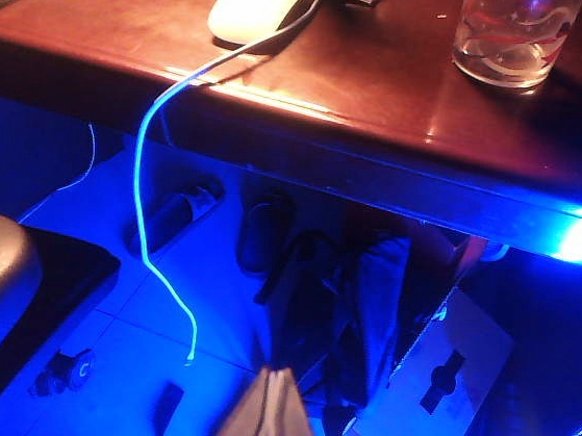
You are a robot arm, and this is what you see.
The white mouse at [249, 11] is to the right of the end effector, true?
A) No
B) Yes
A
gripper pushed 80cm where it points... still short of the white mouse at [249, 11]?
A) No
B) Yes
A
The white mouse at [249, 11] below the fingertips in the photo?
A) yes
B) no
B
